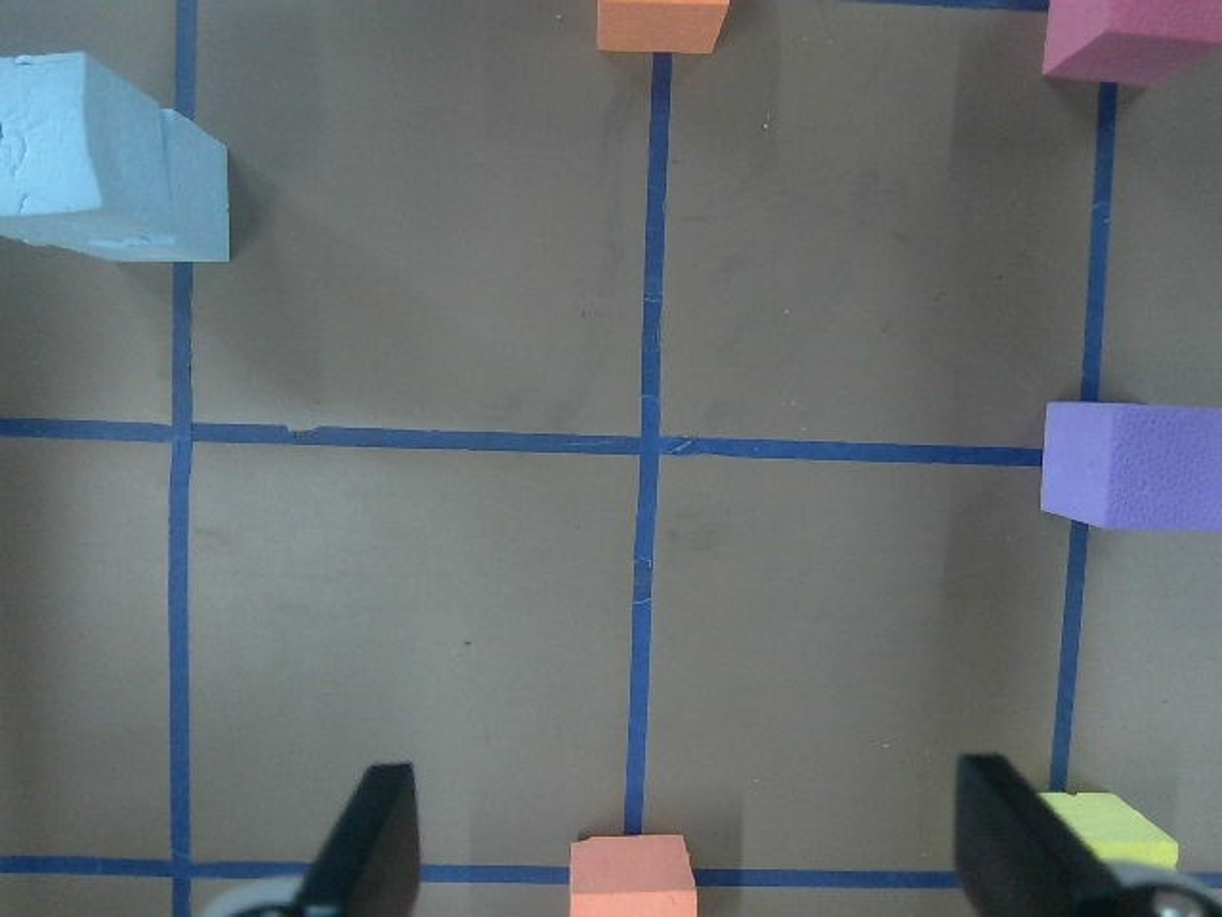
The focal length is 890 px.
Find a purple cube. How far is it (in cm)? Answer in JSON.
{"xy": [1127, 467], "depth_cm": 41.7}
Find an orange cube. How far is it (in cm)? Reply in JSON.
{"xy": [621, 877], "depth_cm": 44.4}
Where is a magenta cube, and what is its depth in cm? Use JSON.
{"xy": [1135, 42], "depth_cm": 41.5}
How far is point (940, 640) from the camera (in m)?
0.49
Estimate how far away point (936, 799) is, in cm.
49.4
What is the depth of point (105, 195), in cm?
34.7
